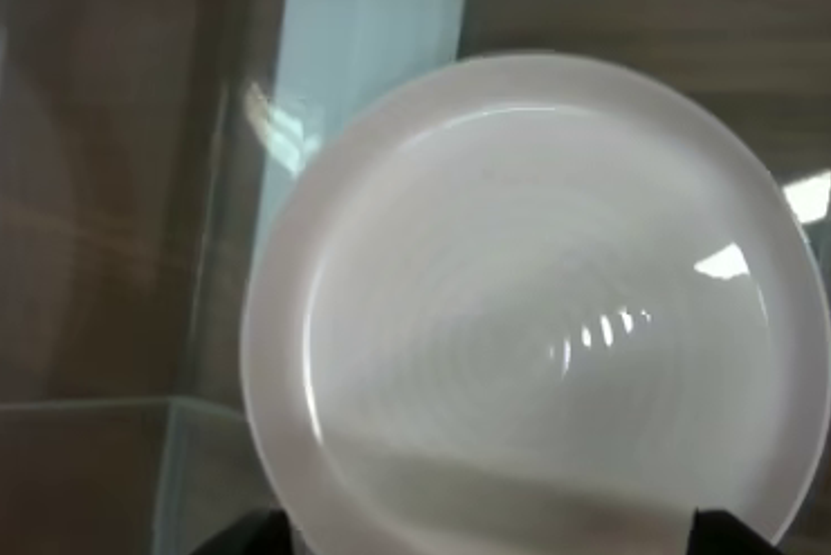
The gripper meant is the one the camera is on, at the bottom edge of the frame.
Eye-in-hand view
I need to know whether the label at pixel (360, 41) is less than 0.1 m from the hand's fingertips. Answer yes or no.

No.

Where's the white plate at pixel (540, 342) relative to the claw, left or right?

My answer: right.

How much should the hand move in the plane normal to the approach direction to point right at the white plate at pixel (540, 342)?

The gripper should go 2.0 cm right and 4.7 cm down.

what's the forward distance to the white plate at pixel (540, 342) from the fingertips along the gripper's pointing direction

Around 14.1 cm to go.

